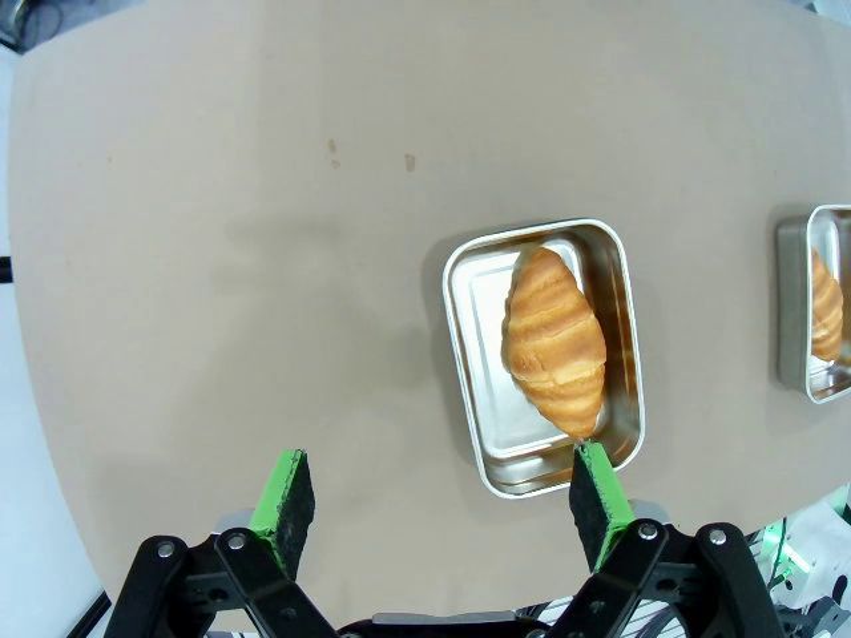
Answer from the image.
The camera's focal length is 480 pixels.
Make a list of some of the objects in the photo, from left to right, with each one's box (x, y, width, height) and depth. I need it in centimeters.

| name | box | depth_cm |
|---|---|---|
| silver metal tray | [443, 219, 202, 279] | 37.7 |
| golden brown croissant | [507, 247, 99, 192] | 32.0 |
| silver metal tray | [777, 205, 74, 199] | 37.1 |
| golden brown croissant | [811, 250, 32, 112] | 33.5 |

